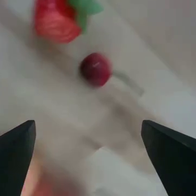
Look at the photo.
How wide do my fingers need to spread to hold the cherry at (95,69) in millimetres? Number only.
Answer: 23
For this image, determine the depth of the cherry at (95,69). [millimetres] Number only.
Answer: 120
distance the cherry at (95,69) and the strawberry at (59,19)
[millimetres] Number only.
Answer: 39
I'd like the distance from the camera to the strawberry at (59,19). [millimetres] Number only.
Answer: 100
